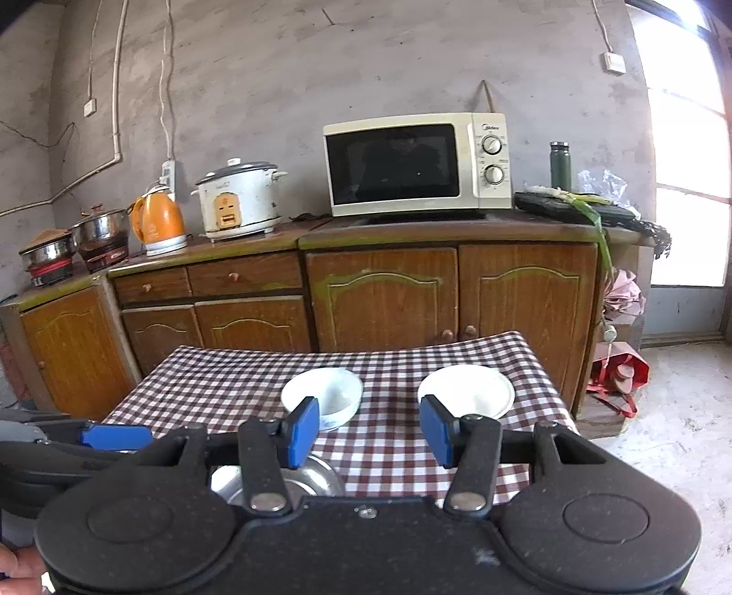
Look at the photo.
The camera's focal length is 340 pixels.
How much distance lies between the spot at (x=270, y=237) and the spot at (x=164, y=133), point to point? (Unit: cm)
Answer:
100.3
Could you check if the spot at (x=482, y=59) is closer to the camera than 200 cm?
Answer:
Yes
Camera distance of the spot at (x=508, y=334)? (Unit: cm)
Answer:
74.3
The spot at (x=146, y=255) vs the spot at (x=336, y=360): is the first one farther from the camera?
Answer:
Yes
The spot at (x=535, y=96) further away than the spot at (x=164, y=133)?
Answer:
No
